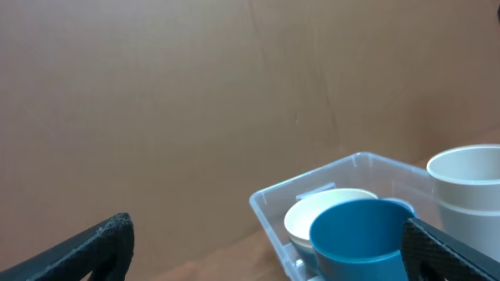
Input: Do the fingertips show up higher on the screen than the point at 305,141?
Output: no
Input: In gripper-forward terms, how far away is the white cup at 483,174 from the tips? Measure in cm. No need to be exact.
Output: 18 centimeters
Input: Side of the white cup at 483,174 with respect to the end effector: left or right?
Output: right
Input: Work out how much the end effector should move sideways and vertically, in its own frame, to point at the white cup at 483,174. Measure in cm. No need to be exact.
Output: right: 24 centimeters; down: 11 centimeters
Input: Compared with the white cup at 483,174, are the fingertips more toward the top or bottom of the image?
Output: bottom
